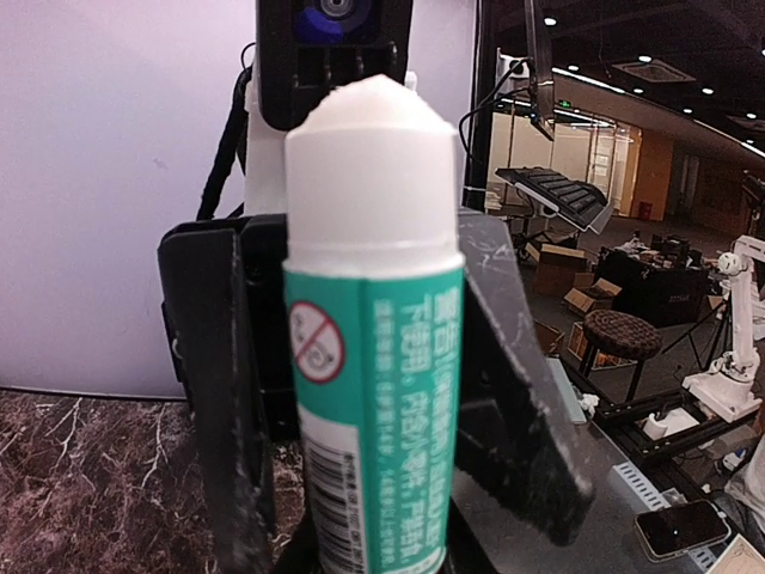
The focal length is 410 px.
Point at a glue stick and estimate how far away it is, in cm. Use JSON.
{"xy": [375, 262], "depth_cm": 4.3}
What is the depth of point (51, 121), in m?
0.50
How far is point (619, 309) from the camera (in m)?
3.03
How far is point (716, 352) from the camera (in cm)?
231.4
